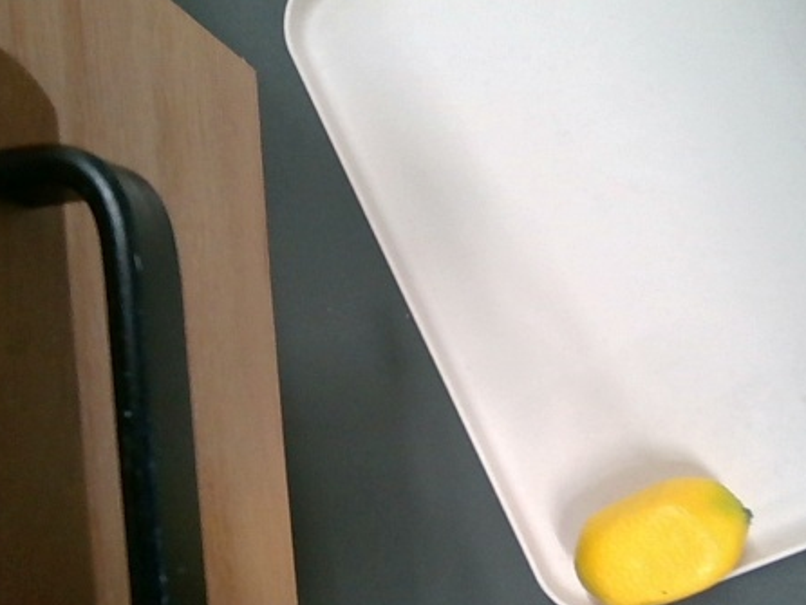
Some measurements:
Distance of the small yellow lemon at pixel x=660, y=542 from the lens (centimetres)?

31.5 centimetres.

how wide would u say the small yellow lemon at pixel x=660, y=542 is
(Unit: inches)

2.1 inches.

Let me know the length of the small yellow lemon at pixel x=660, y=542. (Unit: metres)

0.083 metres.

